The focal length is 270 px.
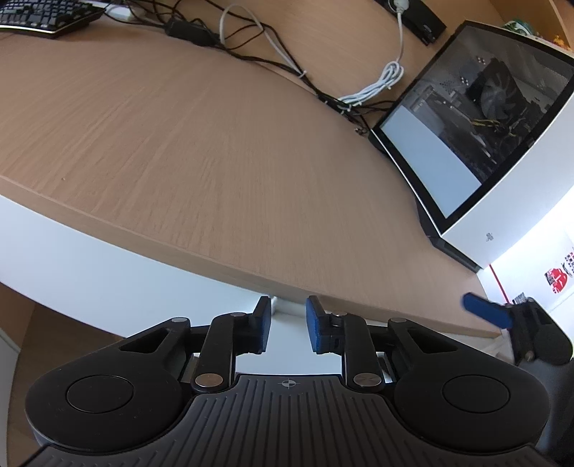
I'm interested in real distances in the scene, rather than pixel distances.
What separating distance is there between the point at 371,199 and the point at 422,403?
0.865 ft

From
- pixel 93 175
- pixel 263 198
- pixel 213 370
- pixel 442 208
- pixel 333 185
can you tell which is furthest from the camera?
pixel 442 208

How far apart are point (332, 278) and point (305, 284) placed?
0.024 m

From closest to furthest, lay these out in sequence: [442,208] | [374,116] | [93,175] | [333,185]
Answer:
[93,175]
[333,185]
[442,208]
[374,116]

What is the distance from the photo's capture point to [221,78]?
0.297m

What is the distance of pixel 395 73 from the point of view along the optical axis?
458 millimetres

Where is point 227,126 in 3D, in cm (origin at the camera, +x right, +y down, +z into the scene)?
(-5.1, -9.4, 21.8)

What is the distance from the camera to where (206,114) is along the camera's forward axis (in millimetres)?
214

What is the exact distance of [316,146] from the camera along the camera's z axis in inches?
11.89

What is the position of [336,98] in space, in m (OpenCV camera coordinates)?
(0.105, -0.292, 0.521)

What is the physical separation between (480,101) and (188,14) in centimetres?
53.5

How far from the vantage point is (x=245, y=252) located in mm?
141

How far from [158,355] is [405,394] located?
0.213 feet

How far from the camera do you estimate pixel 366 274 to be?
19.1 cm

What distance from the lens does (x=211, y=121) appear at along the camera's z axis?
0.209 m

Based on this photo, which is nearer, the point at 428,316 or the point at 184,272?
the point at 184,272

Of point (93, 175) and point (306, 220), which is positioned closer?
point (93, 175)

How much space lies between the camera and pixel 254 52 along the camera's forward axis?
1.414 ft

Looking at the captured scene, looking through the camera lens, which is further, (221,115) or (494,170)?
(494,170)

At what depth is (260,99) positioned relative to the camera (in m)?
0.312

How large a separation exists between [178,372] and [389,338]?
69mm

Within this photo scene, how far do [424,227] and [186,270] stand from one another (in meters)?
0.364

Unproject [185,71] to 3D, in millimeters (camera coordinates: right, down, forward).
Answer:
(-117, -189, 256)
